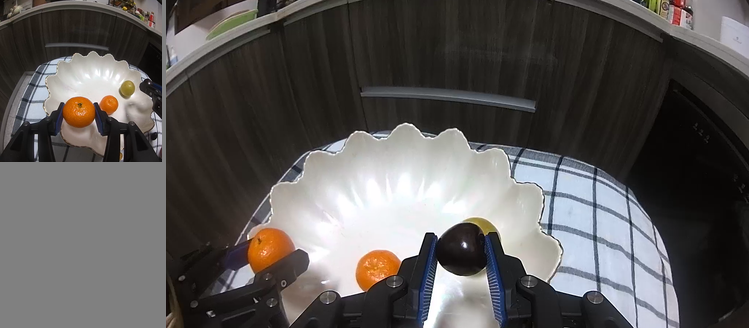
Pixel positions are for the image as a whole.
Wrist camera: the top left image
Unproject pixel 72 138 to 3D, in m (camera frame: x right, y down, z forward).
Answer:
(-0.011, 0.084, 0.090)

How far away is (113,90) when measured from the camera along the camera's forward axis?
22.1cm

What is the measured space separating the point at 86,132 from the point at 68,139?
62mm

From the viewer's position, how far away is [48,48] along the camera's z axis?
2.029 feet

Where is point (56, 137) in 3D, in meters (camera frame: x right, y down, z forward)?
(-0.051, 0.121, 0.124)

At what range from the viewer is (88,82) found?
237 mm

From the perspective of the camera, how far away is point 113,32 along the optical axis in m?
0.50

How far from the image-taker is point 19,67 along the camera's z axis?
2.258 feet

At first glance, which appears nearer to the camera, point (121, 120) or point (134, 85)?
point (121, 120)

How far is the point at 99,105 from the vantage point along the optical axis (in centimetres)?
17.0

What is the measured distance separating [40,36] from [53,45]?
155 mm

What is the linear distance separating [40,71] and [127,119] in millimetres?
317

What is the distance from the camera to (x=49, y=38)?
0.55 meters

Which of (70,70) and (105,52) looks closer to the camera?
(70,70)

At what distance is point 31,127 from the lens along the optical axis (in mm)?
57

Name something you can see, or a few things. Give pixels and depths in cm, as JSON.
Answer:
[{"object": "wide white scalloped bowl", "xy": [92, 75], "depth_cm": 25.1}, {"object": "large orange mandarin", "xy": [78, 112], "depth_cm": 8.3}, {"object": "smaller mandarin", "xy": [109, 104], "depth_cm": 15.1}, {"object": "round yellow-green fruit", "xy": [127, 88], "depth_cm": 18.4}]

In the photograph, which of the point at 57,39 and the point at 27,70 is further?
the point at 27,70

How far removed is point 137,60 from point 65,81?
33.32 inches
